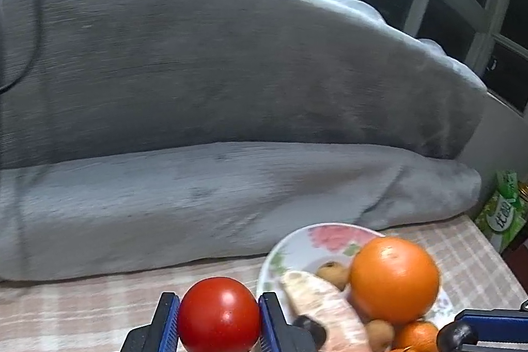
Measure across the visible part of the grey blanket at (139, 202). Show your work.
Physical span ≈ 8.1 cm
Edges: (133, 154), (149, 267)
Apparent span = √((149 − 133)² + (267 − 154)²) = 114 px
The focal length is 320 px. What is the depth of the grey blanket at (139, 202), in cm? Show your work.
Distance = focal length × physical span / apparent span = 320 × 8.1 / 114 = 22.7 cm
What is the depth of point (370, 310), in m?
0.207
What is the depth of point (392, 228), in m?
0.330
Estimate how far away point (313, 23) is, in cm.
19.3
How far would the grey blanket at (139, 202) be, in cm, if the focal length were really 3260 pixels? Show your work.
Distance = focal length × physical span / apparent span = 3260 × 8.1 / 114 = 231.6 cm
